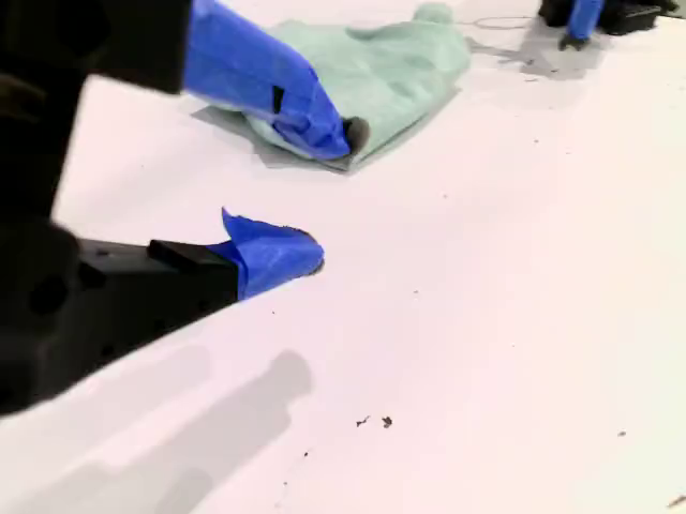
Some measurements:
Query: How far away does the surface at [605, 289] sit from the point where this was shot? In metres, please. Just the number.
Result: 0.196
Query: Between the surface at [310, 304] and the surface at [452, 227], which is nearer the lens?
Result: surface at [310, 304]
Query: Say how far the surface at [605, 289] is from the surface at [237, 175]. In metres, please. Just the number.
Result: 0.193
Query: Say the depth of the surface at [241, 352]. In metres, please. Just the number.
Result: 0.165
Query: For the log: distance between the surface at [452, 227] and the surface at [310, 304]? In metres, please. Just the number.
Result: 0.085
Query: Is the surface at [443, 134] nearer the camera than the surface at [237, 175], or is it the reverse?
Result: surface at [237, 175]
